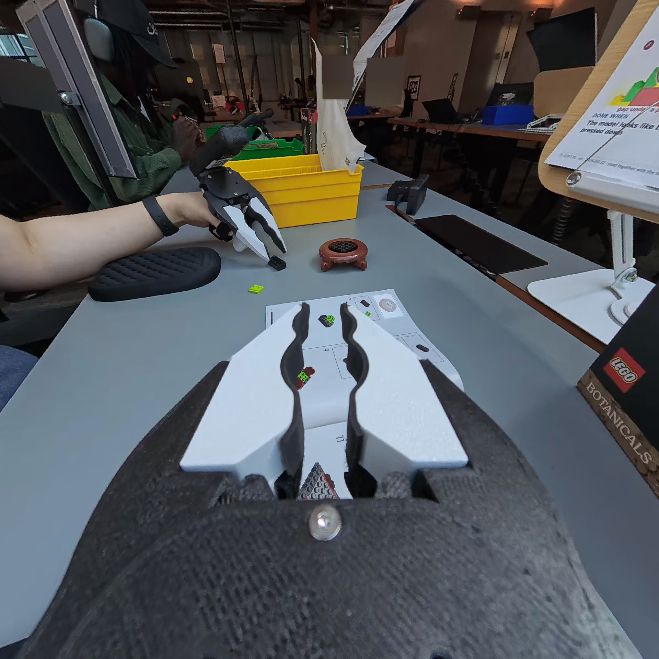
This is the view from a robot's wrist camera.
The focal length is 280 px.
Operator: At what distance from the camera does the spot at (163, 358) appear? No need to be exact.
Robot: about 30 centimetres
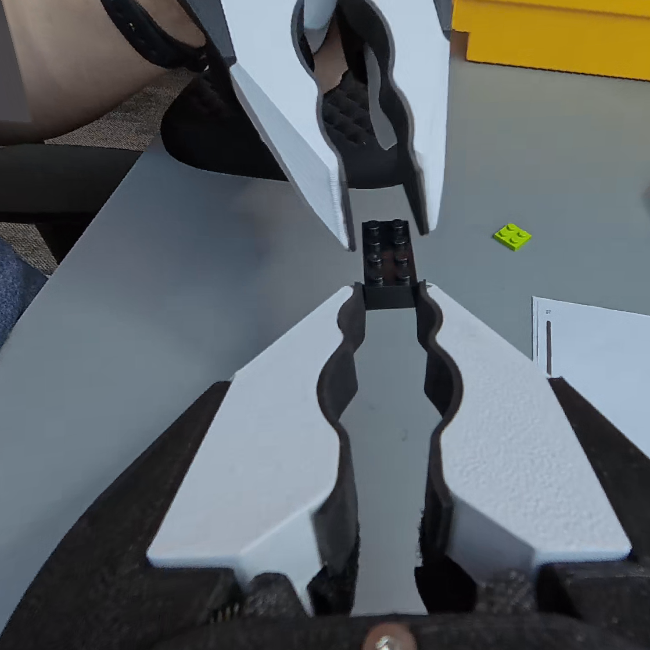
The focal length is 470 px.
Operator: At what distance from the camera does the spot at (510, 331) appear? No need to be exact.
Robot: about 23 centimetres
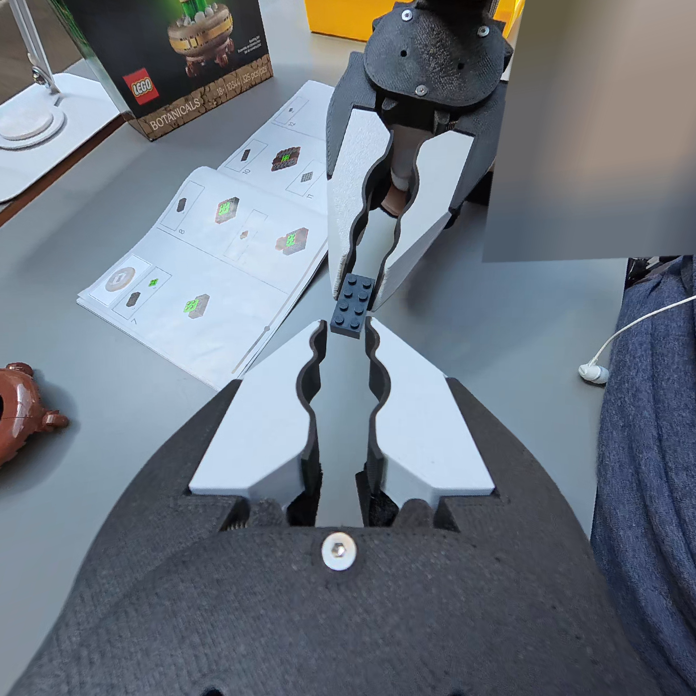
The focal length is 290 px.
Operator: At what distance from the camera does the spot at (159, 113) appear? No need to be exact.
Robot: about 34 centimetres
